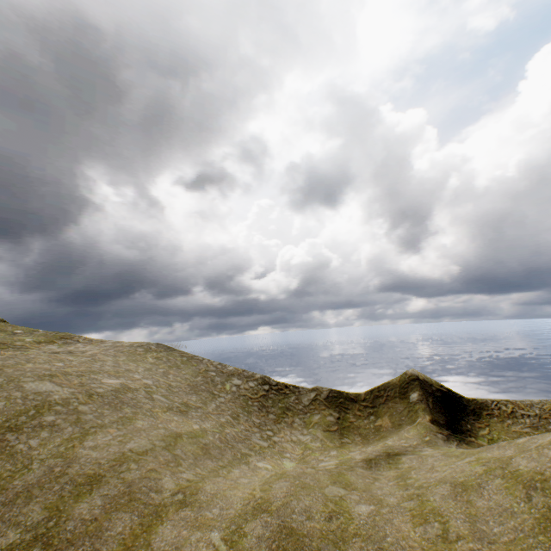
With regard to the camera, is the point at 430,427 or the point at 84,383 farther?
the point at 430,427

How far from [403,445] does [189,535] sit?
16.1 metres

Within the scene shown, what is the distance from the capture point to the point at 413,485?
11781 millimetres

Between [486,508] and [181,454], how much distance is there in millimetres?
12957

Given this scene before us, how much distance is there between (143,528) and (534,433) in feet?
96.4

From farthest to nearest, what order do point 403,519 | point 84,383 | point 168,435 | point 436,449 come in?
point 84,383, point 436,449, point 168,435, point 403,519

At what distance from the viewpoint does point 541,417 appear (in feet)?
78.6

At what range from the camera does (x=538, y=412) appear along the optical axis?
24.5m

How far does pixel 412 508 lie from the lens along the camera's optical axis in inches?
397

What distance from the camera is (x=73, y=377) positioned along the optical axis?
1895cm

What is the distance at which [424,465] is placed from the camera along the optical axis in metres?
14.1

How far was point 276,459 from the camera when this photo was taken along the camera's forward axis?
19.2 metres

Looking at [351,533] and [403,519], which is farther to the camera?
[403,519]

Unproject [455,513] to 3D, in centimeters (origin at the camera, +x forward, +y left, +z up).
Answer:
(915, -596, -790)

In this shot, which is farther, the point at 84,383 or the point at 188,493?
the point at 84,383

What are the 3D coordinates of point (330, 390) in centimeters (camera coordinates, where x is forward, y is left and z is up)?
(3031, -602, -1265)

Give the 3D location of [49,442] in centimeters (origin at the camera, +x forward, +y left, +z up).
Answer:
(1269, 1041, -767)

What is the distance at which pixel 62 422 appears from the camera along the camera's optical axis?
555 inches

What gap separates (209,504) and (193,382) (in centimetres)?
1822

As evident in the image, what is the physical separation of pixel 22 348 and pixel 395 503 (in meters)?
39.4

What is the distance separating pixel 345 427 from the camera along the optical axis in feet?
84.8

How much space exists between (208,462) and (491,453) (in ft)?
44.7

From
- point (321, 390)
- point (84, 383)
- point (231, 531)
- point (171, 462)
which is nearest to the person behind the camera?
point (231, 531)
